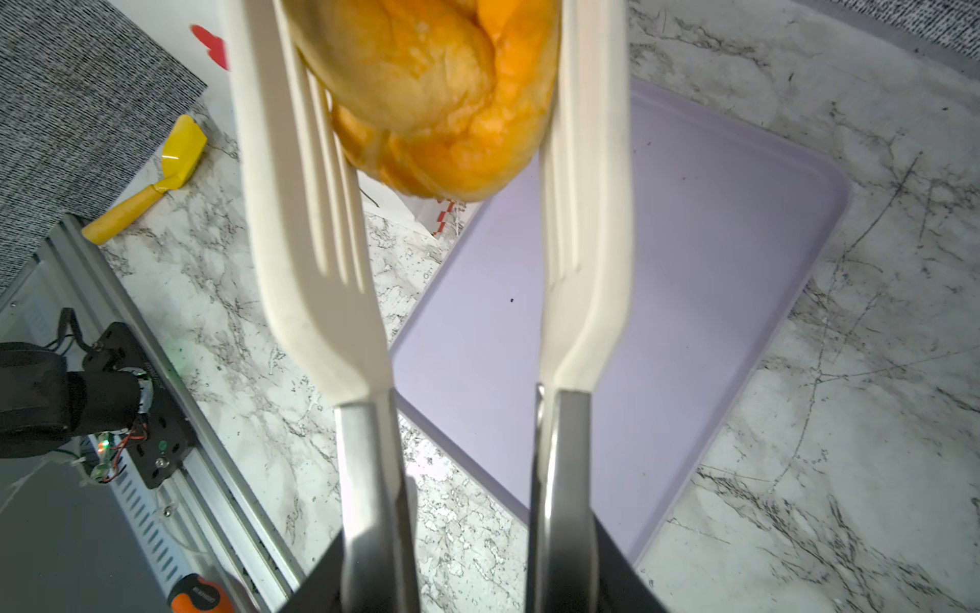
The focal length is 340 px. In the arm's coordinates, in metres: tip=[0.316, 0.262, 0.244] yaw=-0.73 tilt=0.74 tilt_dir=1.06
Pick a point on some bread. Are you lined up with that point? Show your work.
Bread: at (440, 101)
Where the gripper would land if lowered vertically: (529, 424)
Error right in the image ~ 0.001 m
Error up in the image ~ 0.079 m
Image right, in the arm's axes = (cos(yaw), sin(yaw)) = (cos(-0.73), sin(-0.73)) = (0.745, -0.667)
Image up, in the arm's axes = (-sin(yaw), cos(yaw)) = (0.667, 0.745)
Move = error right * image right + error up * image up = 0.001 * (0.745, -0.667) + 0.079 * (0.667, 0.745) = (0.053, 0.058) m
New position = tip + move = (0.316, 0.262) + (0.053, 0.058) = (0.369, 0.320) m
Length of the move = sqrt(0.053**2 + 0.058**2) = 0.079 m
Lined up (within 0.02 m)? 0.079 >= 0.02, so no
